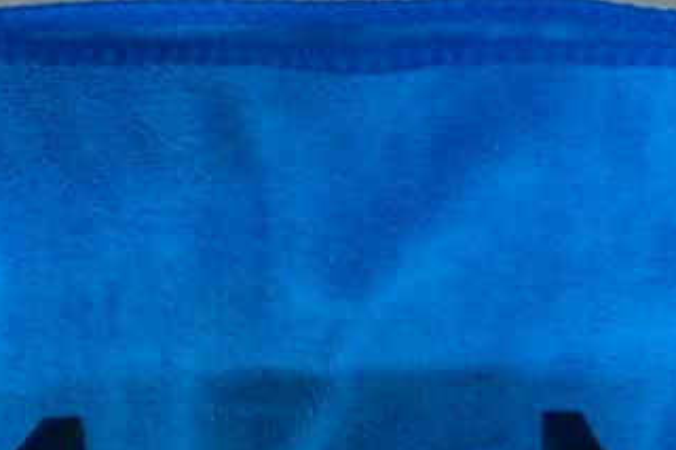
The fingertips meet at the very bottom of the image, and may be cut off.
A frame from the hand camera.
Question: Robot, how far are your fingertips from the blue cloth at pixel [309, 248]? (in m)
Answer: It measures 0.038 metres.

